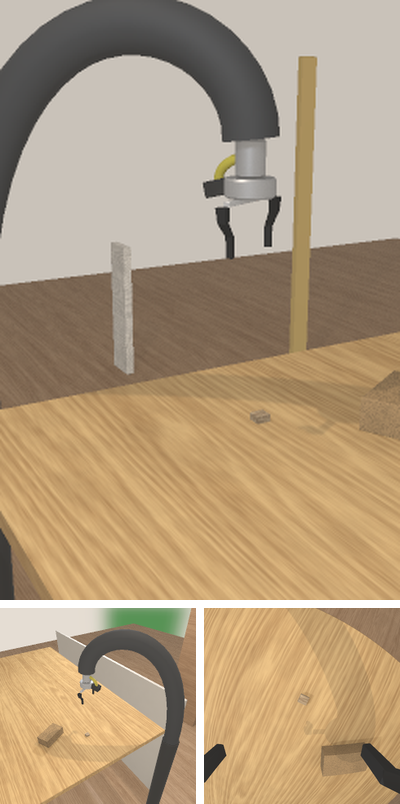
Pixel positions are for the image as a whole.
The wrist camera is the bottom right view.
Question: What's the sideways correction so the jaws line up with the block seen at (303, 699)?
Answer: Right: 1.5 centimetres

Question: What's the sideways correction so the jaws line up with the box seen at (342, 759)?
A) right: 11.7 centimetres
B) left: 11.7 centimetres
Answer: A

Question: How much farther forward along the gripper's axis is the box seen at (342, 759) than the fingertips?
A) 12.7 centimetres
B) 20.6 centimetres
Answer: B

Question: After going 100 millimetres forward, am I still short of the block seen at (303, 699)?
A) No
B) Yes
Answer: B

